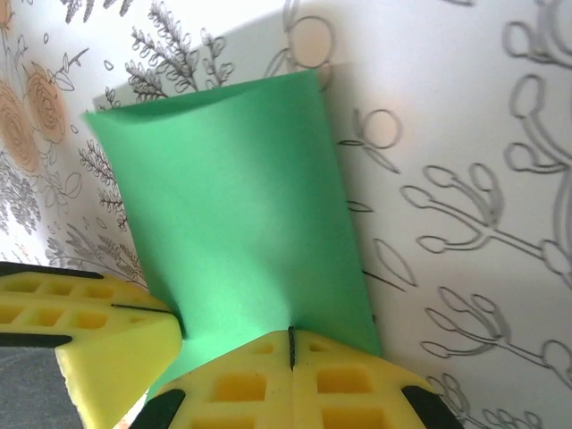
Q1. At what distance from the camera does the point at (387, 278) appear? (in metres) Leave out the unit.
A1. 0.071

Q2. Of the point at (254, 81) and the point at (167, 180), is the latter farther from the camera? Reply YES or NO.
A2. YES.

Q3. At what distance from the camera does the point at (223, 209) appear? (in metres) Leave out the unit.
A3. 0.087

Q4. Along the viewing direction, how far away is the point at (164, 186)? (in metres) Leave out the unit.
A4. 0.100

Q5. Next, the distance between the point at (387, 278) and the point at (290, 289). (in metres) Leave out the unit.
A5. 0.024

